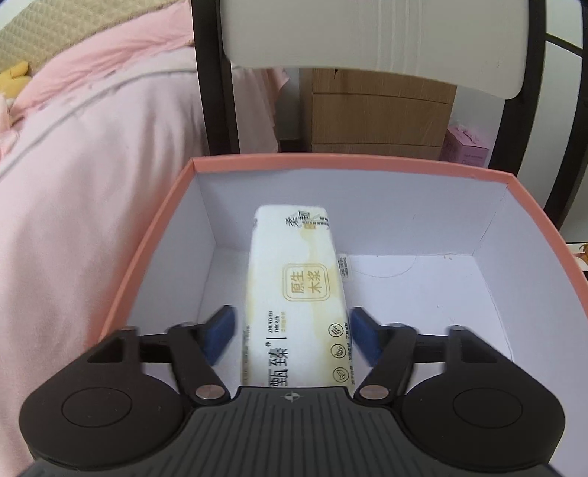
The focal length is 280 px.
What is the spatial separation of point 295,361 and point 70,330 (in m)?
0.11

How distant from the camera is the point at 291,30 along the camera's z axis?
184mm

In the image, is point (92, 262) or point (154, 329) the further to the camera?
point (154, 329)

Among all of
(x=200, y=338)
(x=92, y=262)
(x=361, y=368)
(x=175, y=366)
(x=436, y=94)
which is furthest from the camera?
(x=436, y=94)

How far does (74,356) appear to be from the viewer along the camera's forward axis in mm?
89

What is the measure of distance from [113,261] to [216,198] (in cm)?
12.7

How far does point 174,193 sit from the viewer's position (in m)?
0.19

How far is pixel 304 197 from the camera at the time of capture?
9.42 inches

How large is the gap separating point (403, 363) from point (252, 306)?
0.09 meters

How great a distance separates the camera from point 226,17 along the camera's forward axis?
6.82 inches

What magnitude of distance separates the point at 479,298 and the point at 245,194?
254 mm

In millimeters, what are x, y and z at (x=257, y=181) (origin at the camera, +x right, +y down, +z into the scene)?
(-31, -48, 231)

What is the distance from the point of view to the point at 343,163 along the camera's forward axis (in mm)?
217

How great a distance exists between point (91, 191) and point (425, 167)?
0.817ft

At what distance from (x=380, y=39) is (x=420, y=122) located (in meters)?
0.59

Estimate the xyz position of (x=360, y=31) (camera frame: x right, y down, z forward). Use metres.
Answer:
(0.056, -0.174, 0.181)

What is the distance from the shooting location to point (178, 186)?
0.19m

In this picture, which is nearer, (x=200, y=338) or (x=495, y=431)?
(x=495, y=431)

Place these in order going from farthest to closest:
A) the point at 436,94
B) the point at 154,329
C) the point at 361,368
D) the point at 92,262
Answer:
the point at 436,94 > the point at 361,368 > the point at 154,329 > the point at 92,262

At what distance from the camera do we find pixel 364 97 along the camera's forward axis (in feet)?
2.02

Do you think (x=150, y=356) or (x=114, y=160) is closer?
(x=150, y=356)

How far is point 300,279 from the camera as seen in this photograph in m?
0.15

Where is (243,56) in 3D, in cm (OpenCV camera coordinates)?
(-4.3, -15.6, 19.9)
